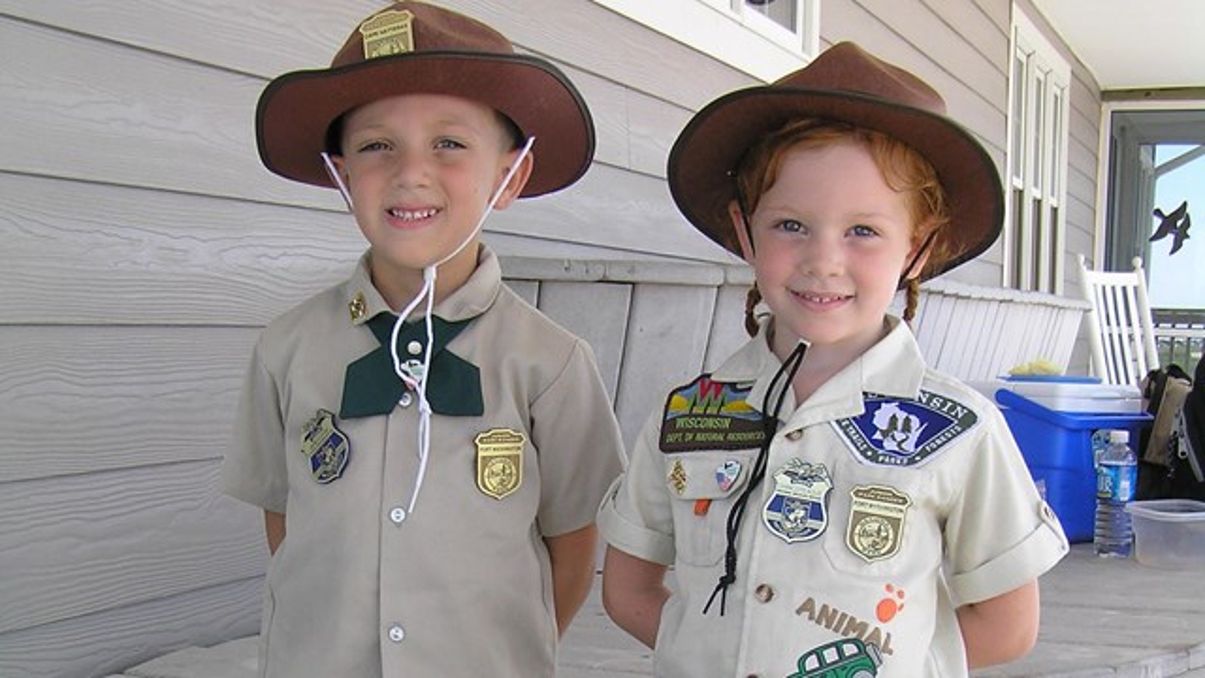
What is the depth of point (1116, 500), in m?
3.213
